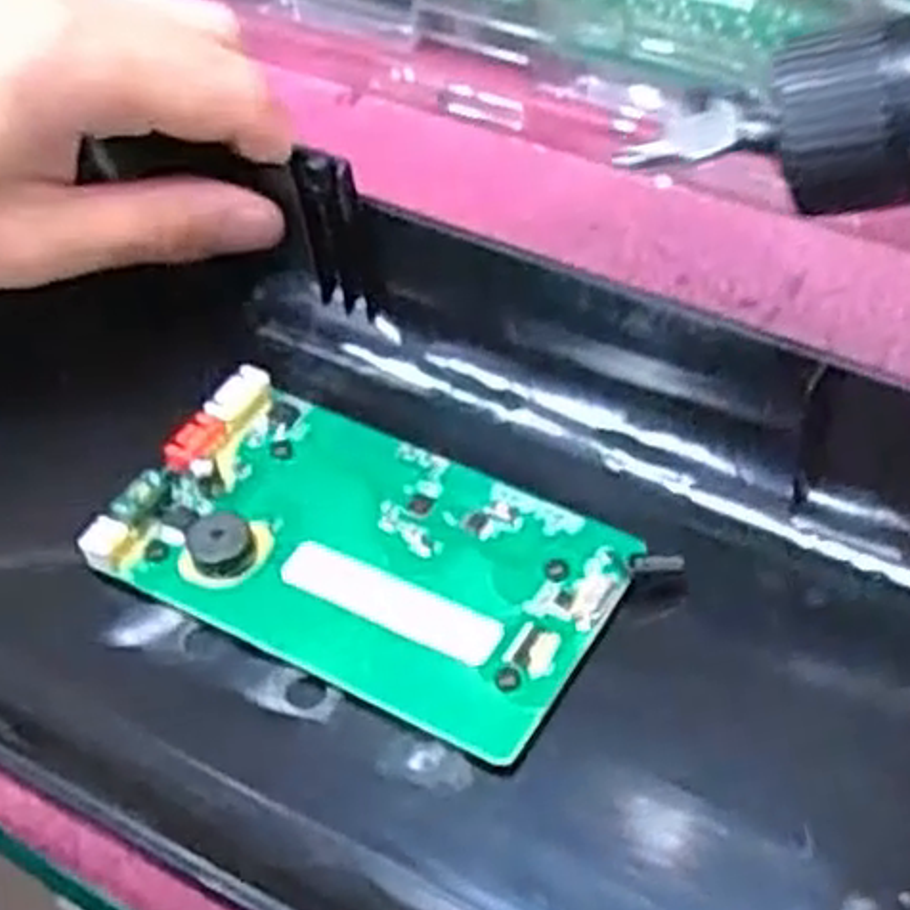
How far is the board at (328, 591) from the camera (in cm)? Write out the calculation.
Endpoints: (161, 455), (582, 664)
Physical span: about 10.0 cm
Span in pixels = sqrt((582 - 161)^2 + (664 - 455)^2) = 470 px
Focal length: about 1330 px
Distance = focal length * physical span / span in pixels = 1330 * 10.0 / 470 = 28.3 cm
